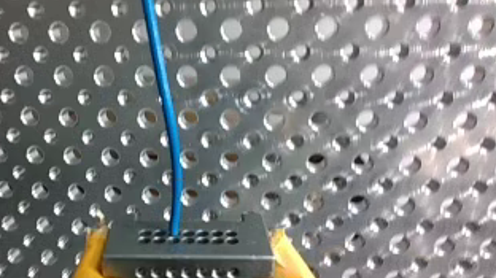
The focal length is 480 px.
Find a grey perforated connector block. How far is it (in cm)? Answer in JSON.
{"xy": [209, 262], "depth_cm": 11.2}
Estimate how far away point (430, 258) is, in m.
0.23
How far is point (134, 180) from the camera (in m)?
0.24
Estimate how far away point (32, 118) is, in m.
0.24
